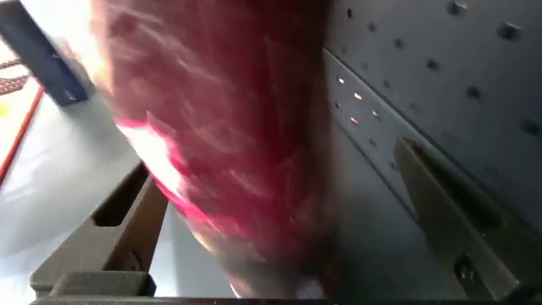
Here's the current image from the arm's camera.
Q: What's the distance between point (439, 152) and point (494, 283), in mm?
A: 79 mm
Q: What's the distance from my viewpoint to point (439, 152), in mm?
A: 134 mm
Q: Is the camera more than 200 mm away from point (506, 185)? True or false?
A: false
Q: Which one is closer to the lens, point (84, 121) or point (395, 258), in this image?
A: point (395, 258)
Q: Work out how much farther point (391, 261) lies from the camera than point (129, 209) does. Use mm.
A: 79 mm
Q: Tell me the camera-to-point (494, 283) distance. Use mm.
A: 67 mm
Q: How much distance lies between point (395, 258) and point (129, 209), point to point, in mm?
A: 151 mm
